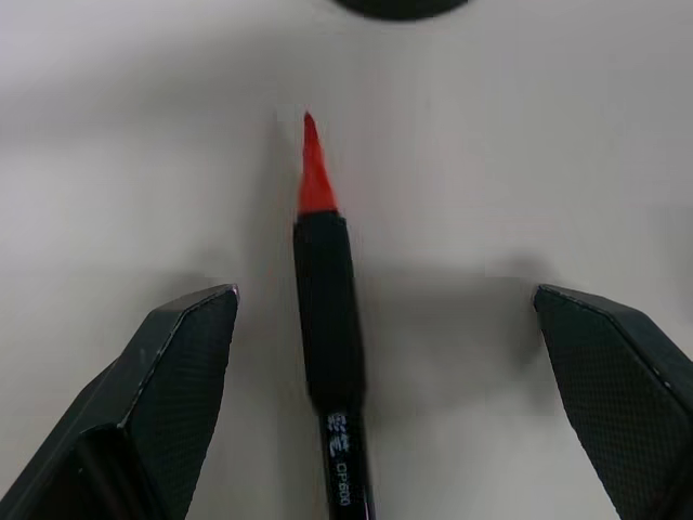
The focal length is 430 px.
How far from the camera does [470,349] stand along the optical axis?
0.106 m

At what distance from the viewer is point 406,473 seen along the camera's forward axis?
0.101 metres

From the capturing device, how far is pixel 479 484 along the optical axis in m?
0.099

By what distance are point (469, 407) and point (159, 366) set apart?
73 mm

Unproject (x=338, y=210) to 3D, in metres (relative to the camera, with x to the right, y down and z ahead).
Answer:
(-0.002, -0.014, 0.116)

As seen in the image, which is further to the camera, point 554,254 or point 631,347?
point 554,254

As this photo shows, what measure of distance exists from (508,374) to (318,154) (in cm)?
7.4

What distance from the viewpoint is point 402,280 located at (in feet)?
0.366

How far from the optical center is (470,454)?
101 mm

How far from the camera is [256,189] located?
11.9 centimetres

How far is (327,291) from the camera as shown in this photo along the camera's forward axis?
3.92 inches

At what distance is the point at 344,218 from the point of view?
11.6 cm

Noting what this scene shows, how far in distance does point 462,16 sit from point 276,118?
67 millimetres

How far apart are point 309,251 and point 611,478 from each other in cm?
7.3

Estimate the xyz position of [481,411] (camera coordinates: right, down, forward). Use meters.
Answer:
(0.033, 0.036, 0.103)

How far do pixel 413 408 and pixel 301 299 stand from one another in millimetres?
38

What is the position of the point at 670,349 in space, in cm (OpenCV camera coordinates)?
(5.0, 1.4, 6.6)

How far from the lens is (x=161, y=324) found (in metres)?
0.071

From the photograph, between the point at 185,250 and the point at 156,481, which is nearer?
the point at 156,481

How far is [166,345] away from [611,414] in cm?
7.4

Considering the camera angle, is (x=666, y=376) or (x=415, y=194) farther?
(x=415, y=194)
